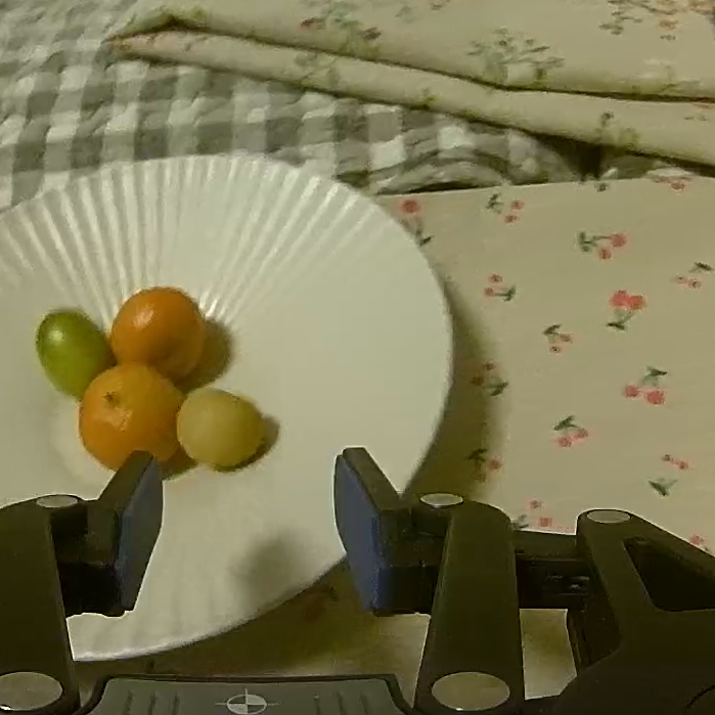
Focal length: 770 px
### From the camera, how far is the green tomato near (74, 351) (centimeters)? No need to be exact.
27 cm

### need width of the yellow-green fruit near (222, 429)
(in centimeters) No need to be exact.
3 cm

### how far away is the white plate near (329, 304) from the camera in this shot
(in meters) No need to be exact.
0.27 m

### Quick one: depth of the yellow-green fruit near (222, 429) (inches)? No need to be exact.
9 in

